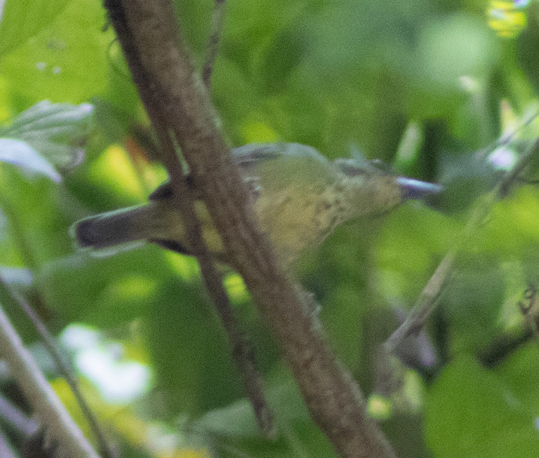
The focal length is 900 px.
### What's the olive-green bird @ (x=275, y=197)'s width?
1.6 inches

### The length of the olive-green bird @ (x=275, y=197) is what?
5.1 inches

### How far is the olive-green bird @ (x=275, y=197) from where the picture was taken?
12.8 inches

